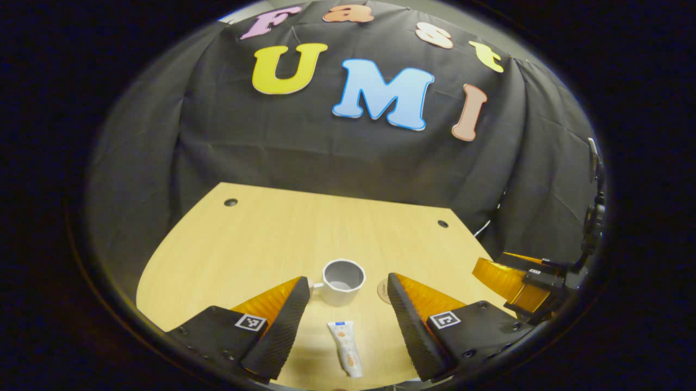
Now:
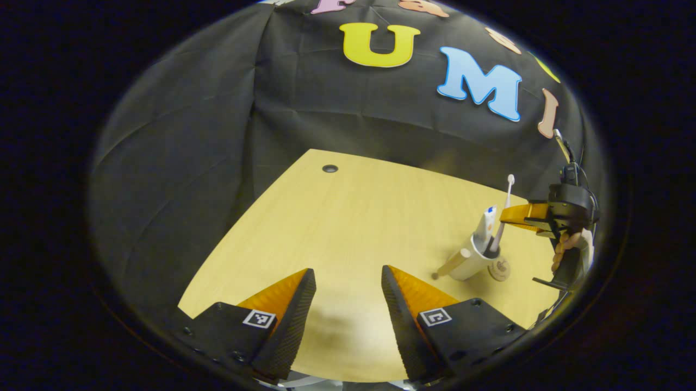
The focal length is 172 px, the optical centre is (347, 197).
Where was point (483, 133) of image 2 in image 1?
[386, 149]
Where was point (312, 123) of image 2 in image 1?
[224, 156]
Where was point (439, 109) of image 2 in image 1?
[335, 131]
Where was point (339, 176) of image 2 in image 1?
[238, 209]
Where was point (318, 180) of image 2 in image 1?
[220, 214]
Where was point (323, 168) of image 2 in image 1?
[225, 202]
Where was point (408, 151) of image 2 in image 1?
[306, 177]
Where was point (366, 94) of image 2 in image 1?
[266, 125]
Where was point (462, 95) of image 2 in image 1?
[358, 112]
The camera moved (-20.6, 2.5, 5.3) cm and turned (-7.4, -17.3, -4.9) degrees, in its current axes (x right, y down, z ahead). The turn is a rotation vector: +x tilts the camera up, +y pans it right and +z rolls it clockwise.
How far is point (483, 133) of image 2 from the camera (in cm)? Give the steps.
In image 1: (386, 149)
Lens distortion: too large to triangulate
Depth ≈ 51.7 cm
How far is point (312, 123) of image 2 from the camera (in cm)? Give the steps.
In image 1: (224, 156)
Lens distortion: too large to triangulate
Depth ≈ 73.4 cm
